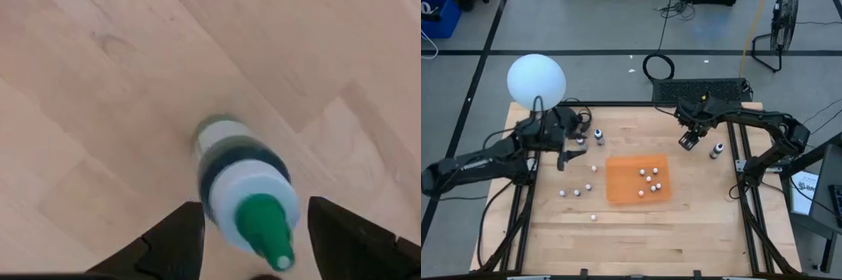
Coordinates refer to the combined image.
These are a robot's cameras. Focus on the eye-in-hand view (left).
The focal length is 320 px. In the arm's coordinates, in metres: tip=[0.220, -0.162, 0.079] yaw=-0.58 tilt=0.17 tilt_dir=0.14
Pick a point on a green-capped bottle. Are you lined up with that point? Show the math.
Green-capped bottle: at (245, 188)
Spot straight below the gripper: (256, 208)
Offset right in the image ≈ -0.006 m
Offset up in the image ≈ 0.011 m
Image right, in the arm's axes = (cos(yaw), sin(yaw)) = (cos(-0.58), sin(-0.58)) = (0.836, -0.548)
Image up, in the arm's axes = (-sin(yaw), cos(yaw)) = (0.548, 0.836)
Move = offset right * image right + offset up * image up = -0.006 * (0.836, -0.548) + 0.011 * (0.548, 0.836) = (0.001, 0.012) m
New position = tip + move = (0.220, -0.162) + (0.001, 0.012) = (0.221, -0.150) m
Length of the move = sqrt(0.001^2 + 0.012^2) = 0.012 m
Lined up (within 0.02 m)? 0.012 < 0.02, so yes
